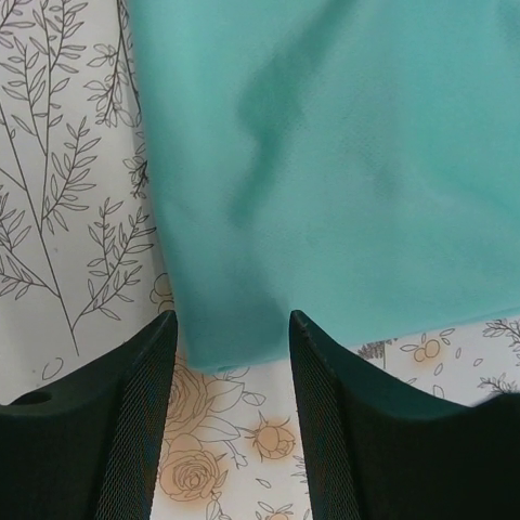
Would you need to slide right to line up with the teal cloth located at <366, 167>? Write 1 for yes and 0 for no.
1

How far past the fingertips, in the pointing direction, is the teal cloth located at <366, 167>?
Approximately 4.5 cm

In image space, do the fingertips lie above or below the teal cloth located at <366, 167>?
Below

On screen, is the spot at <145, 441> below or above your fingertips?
Below

